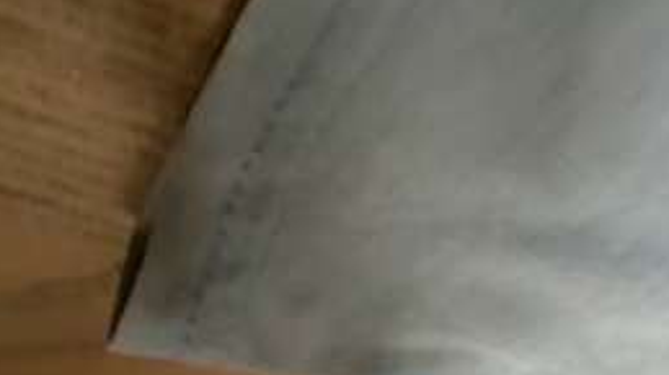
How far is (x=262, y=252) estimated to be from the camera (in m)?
0.12

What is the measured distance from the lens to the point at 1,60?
10.1cm

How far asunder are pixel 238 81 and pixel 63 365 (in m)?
0.06

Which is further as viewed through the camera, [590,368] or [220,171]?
[590,368]

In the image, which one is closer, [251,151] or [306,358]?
[251,151]

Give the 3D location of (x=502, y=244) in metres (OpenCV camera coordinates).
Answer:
(0.024, 0.008, 0.120)

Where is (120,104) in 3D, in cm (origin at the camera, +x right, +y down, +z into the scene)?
(-2.7, -1.0, 10.5)

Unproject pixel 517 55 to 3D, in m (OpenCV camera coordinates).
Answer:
(0.022, -0.016, 0.101)

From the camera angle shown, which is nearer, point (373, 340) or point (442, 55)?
point (442, 55)

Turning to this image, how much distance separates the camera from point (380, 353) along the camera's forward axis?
135mm

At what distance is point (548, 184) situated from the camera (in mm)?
114

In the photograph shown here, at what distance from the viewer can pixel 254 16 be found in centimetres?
9.8

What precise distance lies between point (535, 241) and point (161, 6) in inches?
2.39

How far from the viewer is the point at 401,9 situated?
0.10 meters

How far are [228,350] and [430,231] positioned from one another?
40 mm

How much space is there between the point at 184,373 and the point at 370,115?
2.30 inches

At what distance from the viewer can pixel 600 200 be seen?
0.12 metres

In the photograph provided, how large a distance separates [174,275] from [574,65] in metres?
0.06

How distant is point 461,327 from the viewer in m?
0.13

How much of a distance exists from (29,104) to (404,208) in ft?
0.17

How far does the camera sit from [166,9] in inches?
3.83
